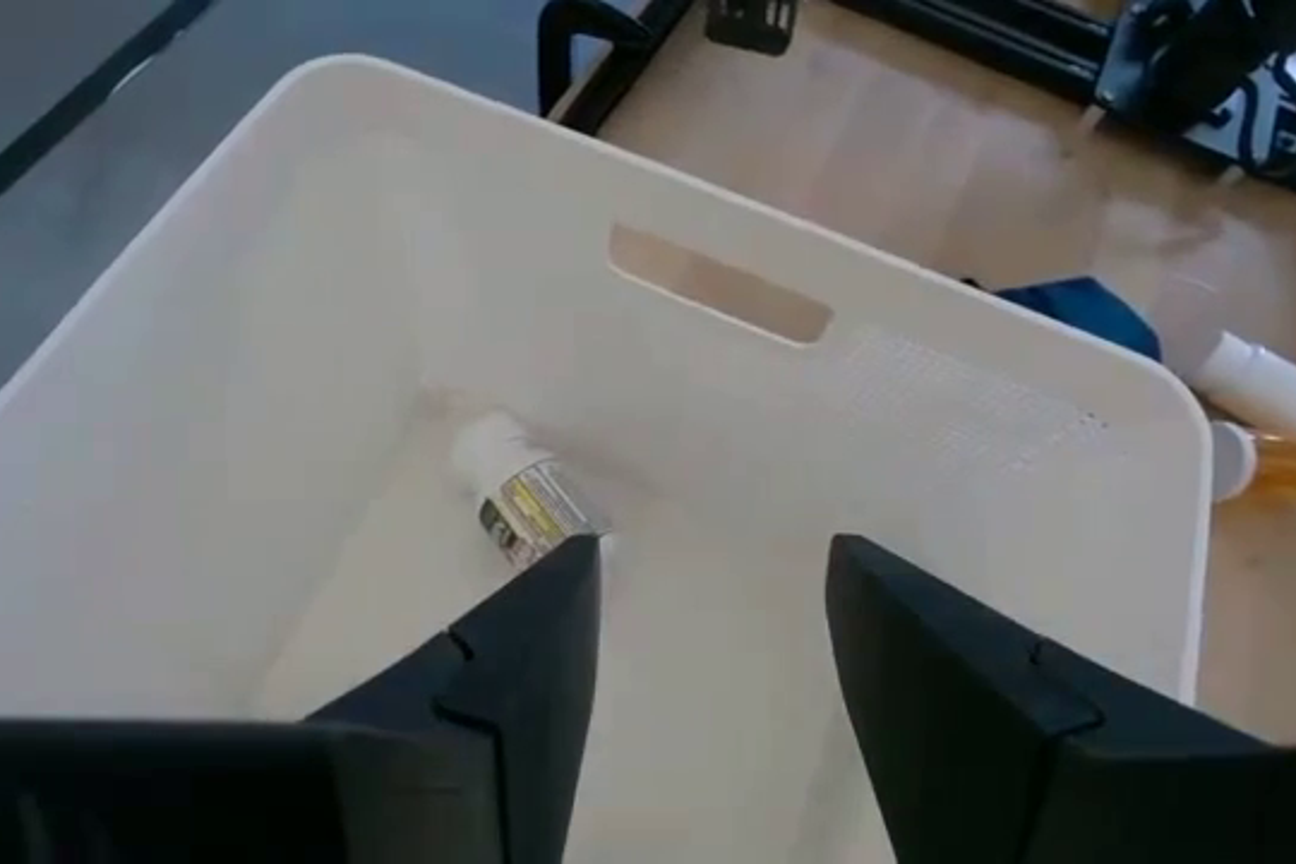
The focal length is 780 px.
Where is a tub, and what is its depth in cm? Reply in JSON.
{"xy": [973, 433], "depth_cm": 28.3}
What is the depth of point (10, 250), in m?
1.396
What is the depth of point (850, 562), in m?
0.095
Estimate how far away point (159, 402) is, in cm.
24.7
